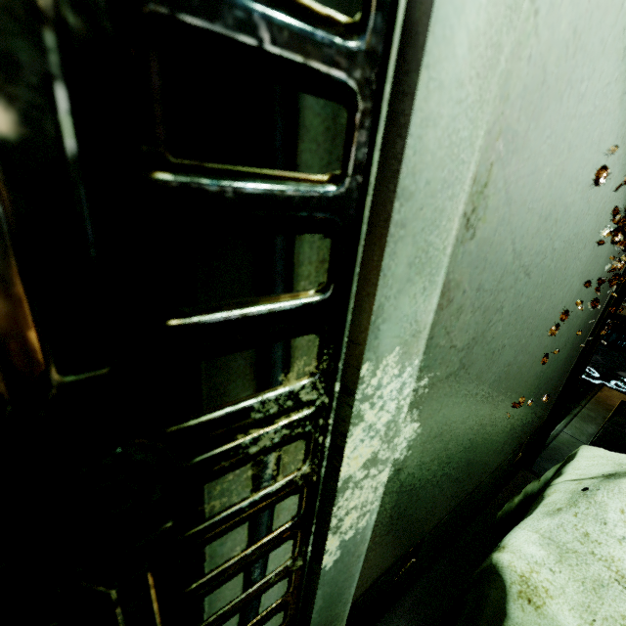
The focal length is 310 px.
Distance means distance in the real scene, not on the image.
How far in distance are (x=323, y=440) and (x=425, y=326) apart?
0.25 metres

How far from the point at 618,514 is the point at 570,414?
3863mm

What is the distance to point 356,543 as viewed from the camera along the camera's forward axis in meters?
0.70

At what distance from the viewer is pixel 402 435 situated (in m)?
0.69

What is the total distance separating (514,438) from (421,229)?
5.06ft

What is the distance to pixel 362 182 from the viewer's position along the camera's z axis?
1.16 feet

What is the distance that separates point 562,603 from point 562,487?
0.36 metres

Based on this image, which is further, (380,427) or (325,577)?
(325,577)

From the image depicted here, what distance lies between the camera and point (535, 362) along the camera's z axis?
1.16 meters

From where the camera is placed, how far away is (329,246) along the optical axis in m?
0.36

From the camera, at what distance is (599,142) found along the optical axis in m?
0.71

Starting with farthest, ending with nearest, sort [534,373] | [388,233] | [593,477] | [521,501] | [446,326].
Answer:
[521,501], [534,373], [593,477], [446,326], [388,233]

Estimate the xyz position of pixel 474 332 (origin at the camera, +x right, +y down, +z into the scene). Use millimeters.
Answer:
(366, 43, 708)

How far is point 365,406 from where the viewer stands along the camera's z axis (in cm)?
49

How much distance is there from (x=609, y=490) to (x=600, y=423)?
392cm

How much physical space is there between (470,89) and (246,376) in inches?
16.4

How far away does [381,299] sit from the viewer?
0.41m

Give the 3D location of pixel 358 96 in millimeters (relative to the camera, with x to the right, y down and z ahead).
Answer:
(45, -213, 308)

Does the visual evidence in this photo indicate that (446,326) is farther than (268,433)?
Yes

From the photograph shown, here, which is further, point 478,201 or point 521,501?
point 521,501

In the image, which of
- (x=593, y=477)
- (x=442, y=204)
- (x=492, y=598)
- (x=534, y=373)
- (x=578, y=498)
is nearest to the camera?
(x=442, y=204)

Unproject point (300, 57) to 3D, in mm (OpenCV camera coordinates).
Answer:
(-10, -214, 262)

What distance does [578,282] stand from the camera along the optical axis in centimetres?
108
